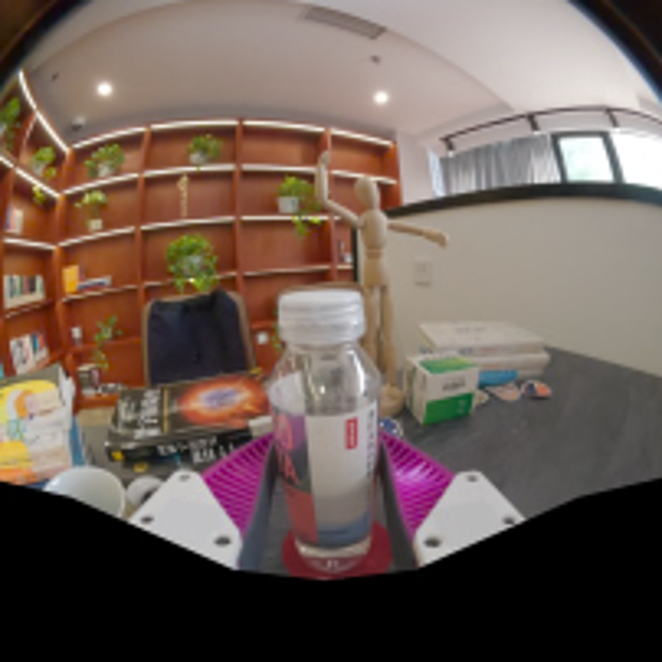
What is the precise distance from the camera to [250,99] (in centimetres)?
168.6

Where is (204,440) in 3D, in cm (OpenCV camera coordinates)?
(-13.2, 11.7, 26.5)

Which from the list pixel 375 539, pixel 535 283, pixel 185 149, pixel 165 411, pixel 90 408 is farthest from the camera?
pixel 185 149

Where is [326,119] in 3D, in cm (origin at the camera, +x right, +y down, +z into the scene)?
(-3.8, -201.9, 219.2)

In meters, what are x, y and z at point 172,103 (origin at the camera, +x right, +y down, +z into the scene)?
(-1.245, -1.770, 1.396)

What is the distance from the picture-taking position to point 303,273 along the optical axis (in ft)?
8.23

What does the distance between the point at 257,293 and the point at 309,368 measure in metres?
2.34

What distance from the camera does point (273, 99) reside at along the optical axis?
175.4 centimetres

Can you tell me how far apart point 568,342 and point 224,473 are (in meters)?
0.77

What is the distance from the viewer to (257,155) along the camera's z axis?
2.10 m

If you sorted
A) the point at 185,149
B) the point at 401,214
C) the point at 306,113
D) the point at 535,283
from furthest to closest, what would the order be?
the point at 306,113, the point at 185,149, the point at 401,214, the point at 535,283

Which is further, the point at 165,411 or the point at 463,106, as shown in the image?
the point at 463,106

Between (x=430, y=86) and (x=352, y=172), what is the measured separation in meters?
1.17

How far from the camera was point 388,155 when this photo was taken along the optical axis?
2591 millimetres

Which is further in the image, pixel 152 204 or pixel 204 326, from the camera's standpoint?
pixel 152 204

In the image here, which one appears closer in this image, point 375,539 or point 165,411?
point 375,539

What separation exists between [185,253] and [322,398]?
6.890 ft

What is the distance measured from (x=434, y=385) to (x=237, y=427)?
9.25 inches

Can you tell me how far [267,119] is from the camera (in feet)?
6.14

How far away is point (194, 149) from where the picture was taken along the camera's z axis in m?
1.70

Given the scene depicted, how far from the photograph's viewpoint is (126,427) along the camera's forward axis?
25.6cm

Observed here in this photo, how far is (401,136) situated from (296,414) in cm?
330.1

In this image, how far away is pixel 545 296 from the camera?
1.902 ft
